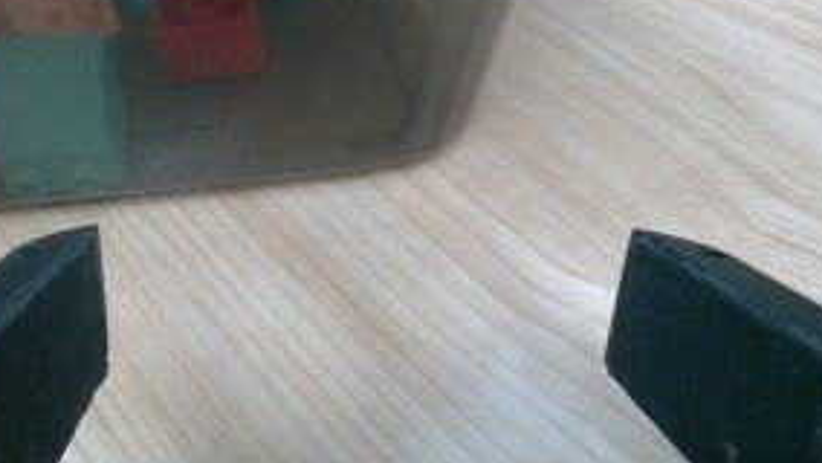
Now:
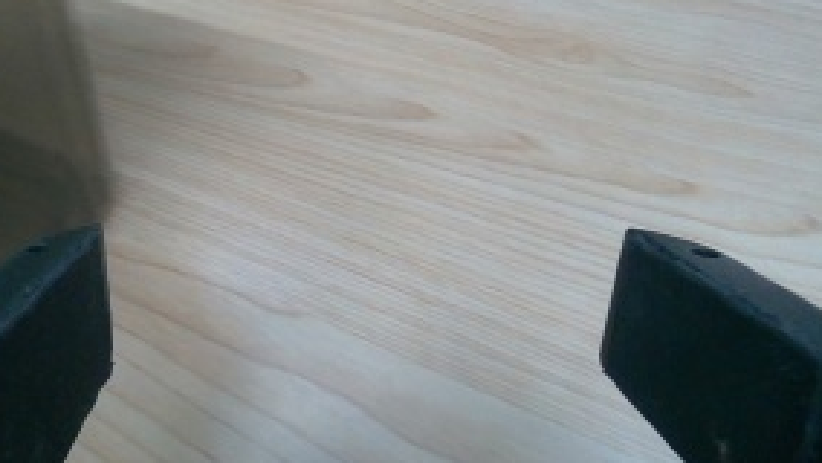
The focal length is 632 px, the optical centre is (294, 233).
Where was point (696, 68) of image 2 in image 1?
out of view
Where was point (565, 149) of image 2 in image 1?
out of view
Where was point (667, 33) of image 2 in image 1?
out of view
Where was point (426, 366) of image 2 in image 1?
out of view
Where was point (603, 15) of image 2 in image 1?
out of view
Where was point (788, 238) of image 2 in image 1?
out of view
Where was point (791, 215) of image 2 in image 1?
out of view
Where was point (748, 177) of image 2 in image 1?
out of view
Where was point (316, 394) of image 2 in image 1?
out of view
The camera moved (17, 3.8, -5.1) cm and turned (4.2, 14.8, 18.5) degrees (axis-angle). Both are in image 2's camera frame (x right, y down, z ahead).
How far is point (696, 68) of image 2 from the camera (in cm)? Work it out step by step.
Match in image 1: out of view, so can't triangulate
Depth by eye ~ 23.1 cm
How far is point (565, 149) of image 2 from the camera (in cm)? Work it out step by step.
Match in image 1: out of view, so can't triangulate
Depth by eye ~ 20.6 cm
